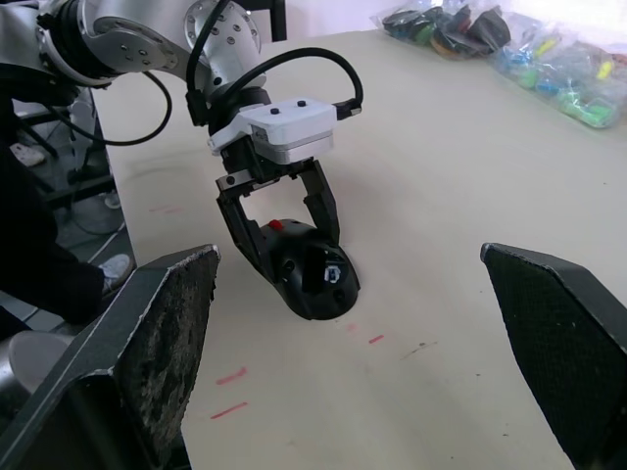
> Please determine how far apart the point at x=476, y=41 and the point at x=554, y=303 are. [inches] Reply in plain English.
The distance from the point at x=476, y=41 to the point at x=554, y=303 is 30.8 in.
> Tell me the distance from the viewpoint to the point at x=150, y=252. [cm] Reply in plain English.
In this image, the depth of the point at x=150, y=252 is roughly 33.2 cm.
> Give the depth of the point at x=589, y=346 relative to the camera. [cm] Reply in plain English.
From the lens, the point at x=589, y=346 is about 6.4 cm away.
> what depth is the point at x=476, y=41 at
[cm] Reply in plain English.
The estimated depth of the point at x=476, y=41 from the camera is 71.1 cm.
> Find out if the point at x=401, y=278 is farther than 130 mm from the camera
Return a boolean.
True
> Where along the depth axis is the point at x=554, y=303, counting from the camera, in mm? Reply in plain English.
The range from the camera to the point at x=554, y=303 is 72 mm.
